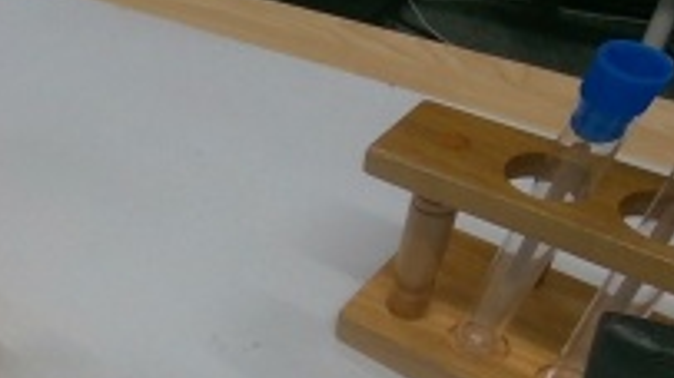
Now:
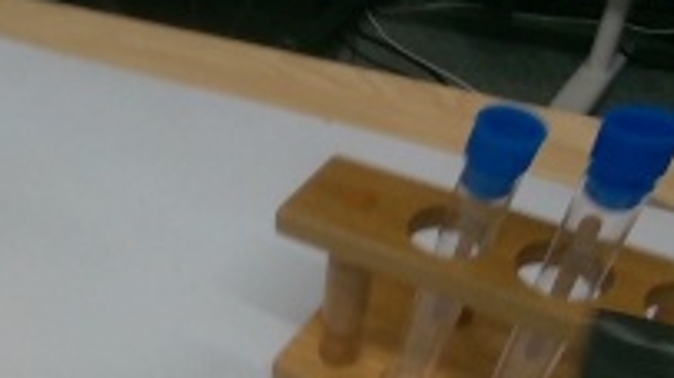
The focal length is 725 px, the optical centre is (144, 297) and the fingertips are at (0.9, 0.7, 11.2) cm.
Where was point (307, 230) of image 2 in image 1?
[399, 166]
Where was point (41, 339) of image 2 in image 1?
[98, 279]
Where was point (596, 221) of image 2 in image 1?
out of view
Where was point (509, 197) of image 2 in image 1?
[618, 144]
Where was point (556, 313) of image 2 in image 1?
[665, 258]
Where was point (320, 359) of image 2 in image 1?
[387, 311]
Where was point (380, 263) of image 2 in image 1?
[476, 203]
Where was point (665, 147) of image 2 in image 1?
out of view
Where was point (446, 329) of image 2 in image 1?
[523, 290]
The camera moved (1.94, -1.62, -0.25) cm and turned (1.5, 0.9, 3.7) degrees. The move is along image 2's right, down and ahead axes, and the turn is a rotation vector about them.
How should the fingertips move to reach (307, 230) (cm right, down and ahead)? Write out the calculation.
Match in image 1: (399, 166)
Lens distortion: small
Without the rotation = (399, 166) rotated by (-1.5, -0.9, -3.7) degrees = (377, 171)
Disparity in x = 377 − 307 = 70 px
Pixels from centre = 377 − 144 = 233 px
Depth = (focal length × move right − pixels from centre × move ahead) ÷ disparity = (725 × 1.94 − 233 × (-0.25)) ÷ 70 = (1406.5 − (-58.25)) ÷ 70 = 1464.75 ÷ 70 = 20.9 cm
Right of the camera = (x − centre x) × depth ÷ focal length = (307 − 144) × 20.9 ÷ 725 = 4.7 cm
Down from the camera = (y − centre y) × depth ÷ focal length = (230 − 297) × 20.9 ÷ 725 = -1.9 cm
Offset = (right, down, depth) − fingertips = (4.7, -1.9, 20.9) − (0.9, 0.7, 11.2) = (3.8, -2.6, 9.7) cm
If I closed now, would that point be between the fingertips? no
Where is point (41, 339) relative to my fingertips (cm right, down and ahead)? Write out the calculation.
Match in image 1: (98, 279)
Lens distortion: small
Without the rotation = (98, 279) rotated by (-1.5, -0.9, -3.7) degrees = (86, 301)
Disparity in x = 86 − 41 = 45 px
Pixels from centre = 86 − 144 = -58 px
Depth = (focal length × move right − pixels from centre × move ahead) ÷ disparity = (725 × 1.94 − (-58) × (-0.25)) ÷ 45 = (1406.5 − 14.5) ÷ 45 = 1392 ÷ 45 = 30.9 cm
Right of the camera = (x − centre x) × depth ÷ focal length = (41 − 144) × 30.9 ÷ 725 = -4.4 cm
Down from the camera = (y − centre y) × depth ÷ focal length = (339 − 297) × 30.9 ÷ 725 = 1.8 cm
Offset = (right, down, depth) − fingertips = (-4.4, 1.8, 30.9) − (0.9, 0.7, 11.2) = (-5.3, 1.1, 19.7) cm
If I closed now, would that point be between the fingertips? no
